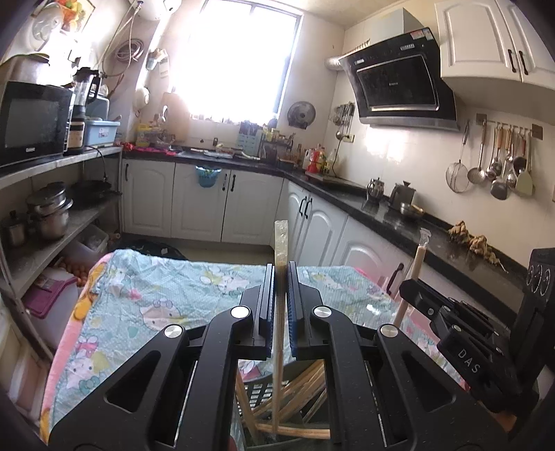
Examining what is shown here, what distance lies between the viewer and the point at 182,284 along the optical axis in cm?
43.3

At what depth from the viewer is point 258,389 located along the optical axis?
168 mm

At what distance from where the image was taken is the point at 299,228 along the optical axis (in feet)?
4.387

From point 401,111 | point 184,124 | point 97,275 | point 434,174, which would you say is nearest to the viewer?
point 97,275

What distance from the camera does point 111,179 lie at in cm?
118.0

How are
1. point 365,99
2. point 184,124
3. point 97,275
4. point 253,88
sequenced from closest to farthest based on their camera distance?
1. point 97,275
2. point 365,99
3. point 184,124
4. point 253,88

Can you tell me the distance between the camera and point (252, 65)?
1.755 m

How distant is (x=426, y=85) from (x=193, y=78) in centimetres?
195.2

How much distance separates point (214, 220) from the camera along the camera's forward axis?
158.7cm

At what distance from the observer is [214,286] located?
1.512 ft

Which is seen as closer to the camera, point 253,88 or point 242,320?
point 242,320

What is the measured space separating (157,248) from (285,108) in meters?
1.740

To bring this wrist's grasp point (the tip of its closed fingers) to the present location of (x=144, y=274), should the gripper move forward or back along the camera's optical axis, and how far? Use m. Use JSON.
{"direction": "forward", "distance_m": 0.285}

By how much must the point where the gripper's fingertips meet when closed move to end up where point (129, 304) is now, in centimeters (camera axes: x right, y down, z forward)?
(-29.2, 13.1, 19.4)

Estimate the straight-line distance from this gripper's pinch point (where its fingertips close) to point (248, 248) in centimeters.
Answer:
166.4

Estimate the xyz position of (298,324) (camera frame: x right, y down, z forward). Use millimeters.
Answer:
(8, 40, 76)

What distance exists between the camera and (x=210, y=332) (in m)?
0.066

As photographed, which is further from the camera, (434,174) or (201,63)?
(201,63)

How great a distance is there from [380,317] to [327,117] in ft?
6.982

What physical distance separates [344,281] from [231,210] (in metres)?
1.165

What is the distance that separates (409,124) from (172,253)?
1.875 m

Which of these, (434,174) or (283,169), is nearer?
(434,174)

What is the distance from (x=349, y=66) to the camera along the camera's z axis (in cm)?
124.2

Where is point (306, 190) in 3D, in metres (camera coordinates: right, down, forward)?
(0.177, -0.188, 1.295)

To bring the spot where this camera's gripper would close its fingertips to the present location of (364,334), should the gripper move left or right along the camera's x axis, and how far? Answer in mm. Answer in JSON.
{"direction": "right", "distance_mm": 35}

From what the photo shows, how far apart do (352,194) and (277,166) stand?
0.797 meters

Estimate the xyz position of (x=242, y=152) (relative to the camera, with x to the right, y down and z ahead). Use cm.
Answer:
(-32.1, -63.8, 190.7)
